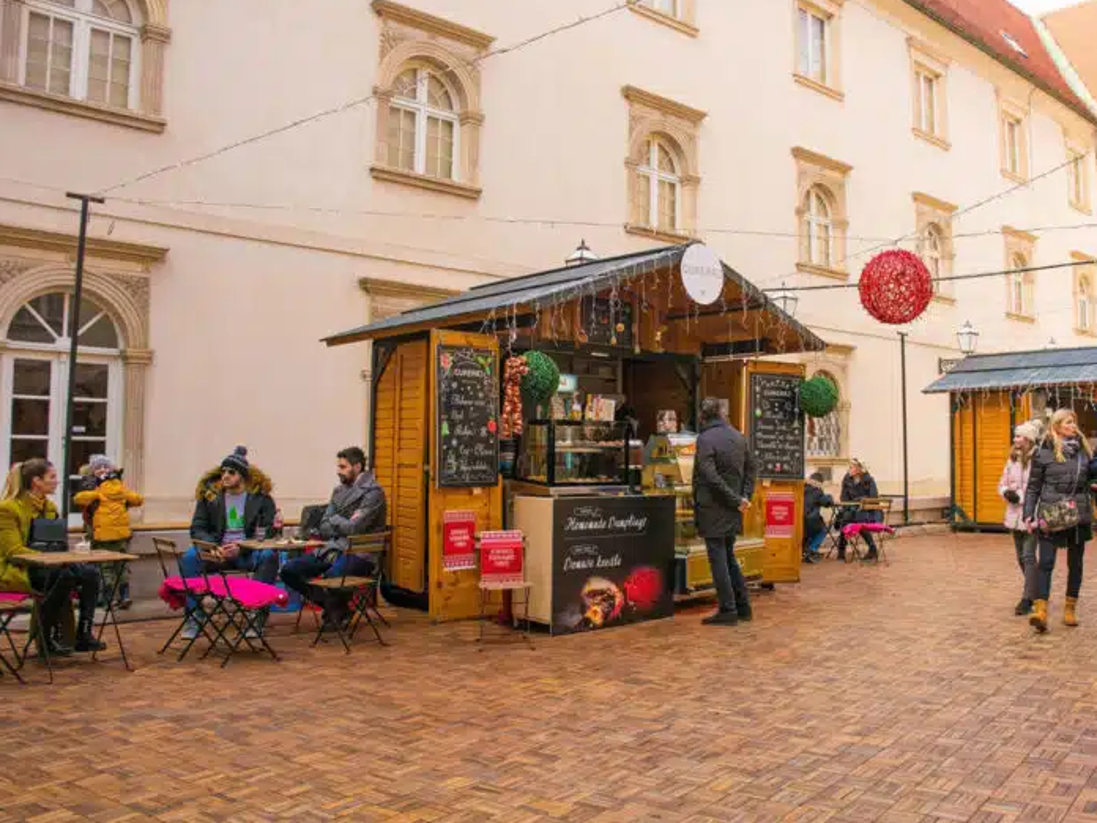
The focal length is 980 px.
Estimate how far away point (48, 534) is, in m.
6.508
